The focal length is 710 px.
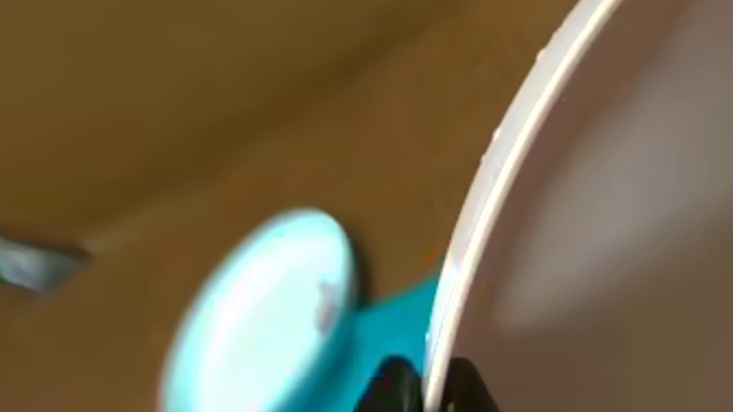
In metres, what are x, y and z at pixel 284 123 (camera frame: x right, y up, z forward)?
(-0.078, 0.082, 0.695)

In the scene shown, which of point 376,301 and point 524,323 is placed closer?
point 524,323

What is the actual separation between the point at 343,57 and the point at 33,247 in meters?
0.47

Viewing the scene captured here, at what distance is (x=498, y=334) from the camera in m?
0.10

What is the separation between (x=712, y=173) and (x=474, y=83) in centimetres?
42.8

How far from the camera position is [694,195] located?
105 millimetres

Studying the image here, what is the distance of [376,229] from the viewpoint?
0.53 m

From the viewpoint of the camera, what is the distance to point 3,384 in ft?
2.89

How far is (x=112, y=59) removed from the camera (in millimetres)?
626

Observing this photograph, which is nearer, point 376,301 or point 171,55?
point 376,301

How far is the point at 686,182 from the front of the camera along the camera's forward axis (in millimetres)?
104

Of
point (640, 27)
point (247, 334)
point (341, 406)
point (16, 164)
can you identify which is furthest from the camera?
point (16, 164)

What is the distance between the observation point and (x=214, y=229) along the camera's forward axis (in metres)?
0.70

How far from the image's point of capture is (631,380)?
0.11 metres

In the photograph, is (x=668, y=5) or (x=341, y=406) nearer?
(x=668, y=5)

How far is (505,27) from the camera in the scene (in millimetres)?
526

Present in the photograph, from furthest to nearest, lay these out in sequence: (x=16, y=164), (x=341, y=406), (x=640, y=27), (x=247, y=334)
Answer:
(x=16, y=164), (x=247, y=334), (x=341, y=406), (x=640, y=27)

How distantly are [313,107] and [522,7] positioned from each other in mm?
233

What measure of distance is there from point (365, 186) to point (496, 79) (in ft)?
0.44

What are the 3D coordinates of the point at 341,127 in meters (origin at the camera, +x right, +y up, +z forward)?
(-0.020, 0.069, 0.621)

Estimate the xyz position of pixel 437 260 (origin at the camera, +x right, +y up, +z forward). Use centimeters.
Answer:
(4.8, -3.6, 47.5)
